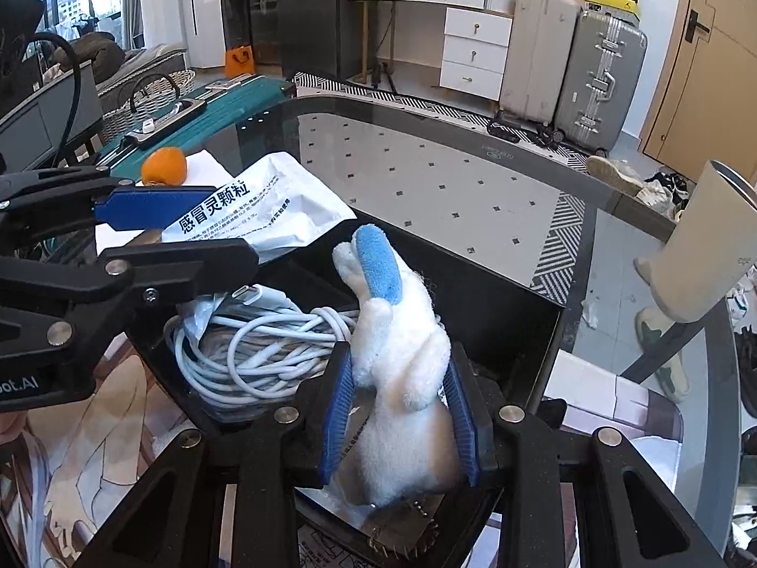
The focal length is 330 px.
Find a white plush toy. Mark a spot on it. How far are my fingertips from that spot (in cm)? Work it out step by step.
Where the fingertips would meet: pixel (402, 363), depth ≈ 12.9 cm
White plush toy: pixel (400, 346), depth ≈ 10.7 cm
Ahead = object depth - fingertip depth = 10.7 - 12.9 = -2.2 cm
Right of the fingertips ≈ -0.1 cm
Down from the fingertips ≈ -1.2 cm
Straight-line distance = √(ahead² + right² + down²) = √((-2.2)² + (-0.1)² + (-1.2)²) = 2.5 cm
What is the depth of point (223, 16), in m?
1.89
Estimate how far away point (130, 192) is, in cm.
9.9
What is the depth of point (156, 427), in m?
0.14
